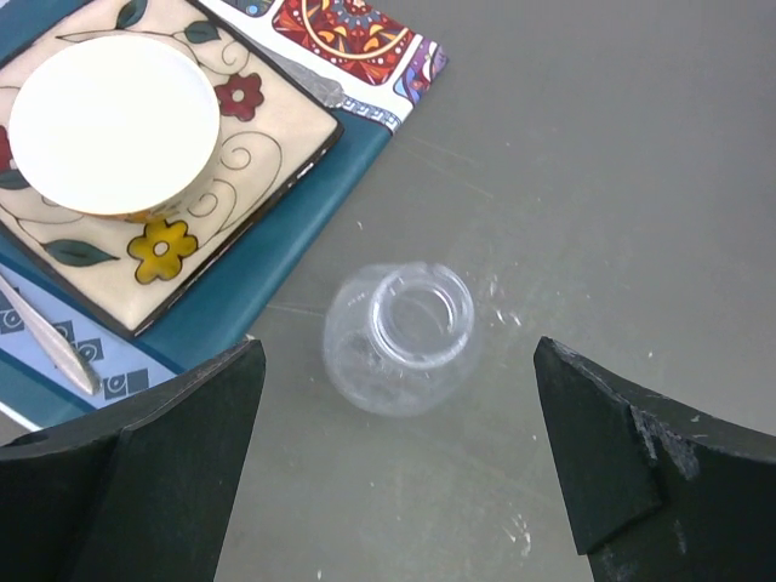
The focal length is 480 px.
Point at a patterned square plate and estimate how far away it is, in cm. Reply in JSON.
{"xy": [127, 269], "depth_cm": 31.4}
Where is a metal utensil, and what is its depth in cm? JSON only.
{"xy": [63, 354], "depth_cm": 30.9}
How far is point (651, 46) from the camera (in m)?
0.424
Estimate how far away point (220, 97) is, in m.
0.353
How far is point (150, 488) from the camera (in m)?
0.085
